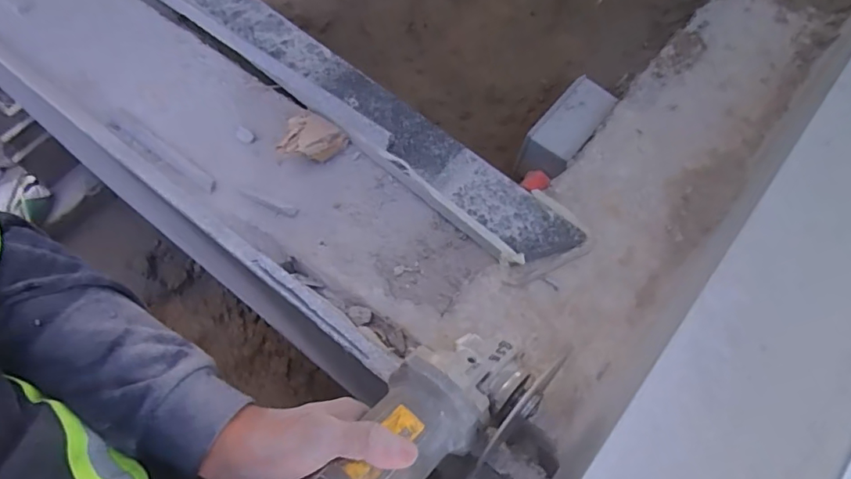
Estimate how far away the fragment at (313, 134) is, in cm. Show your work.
Edges: (287, 121), (346, 148)
Actual size: about 6.6 cm
Size in pixels = sqrt((346 - 287)^2 + (148 - 121)^2) = 65 px
Focal length: about 500 px
Distance = focal length * actual size / size in pixels = 500 * 6.6 / 65 = 50.8 cm
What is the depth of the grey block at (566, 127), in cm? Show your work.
Edges: (595, 83), (517, 176)
Actual size: about 14.1 cm
Size in pixels = sqrt((595 - 517)^2 + (176 - 83)^2) = 121 px
Distance = focal length * actual size / size in pixels = 500 * 14.1 / 121 = 58.3 cm
